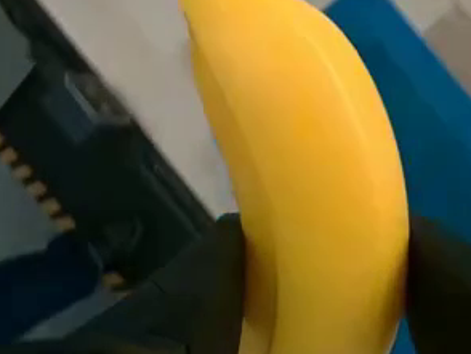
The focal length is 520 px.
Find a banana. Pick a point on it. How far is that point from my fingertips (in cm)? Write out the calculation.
Where the fingertips would meet: pixel (328, 236), depth ≈ 10.9 cm
Banana: pixel (293, 111), depth ≈ 8.5 cm
Ahead = object depth - fingertip depth = 8.5 - 10.9 = -2.4 cm
Right of the fingertips ≈ -0.8 cm
Down from the fingertips ≈ -2.4 cm
Total distance = √(ahead² + right² + down²) = √((-2.4)² + (-0.8)² + (-2.4)²) = 3.5 cm
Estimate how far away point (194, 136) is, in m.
0.385
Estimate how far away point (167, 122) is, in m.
0.391
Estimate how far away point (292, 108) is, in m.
0.085
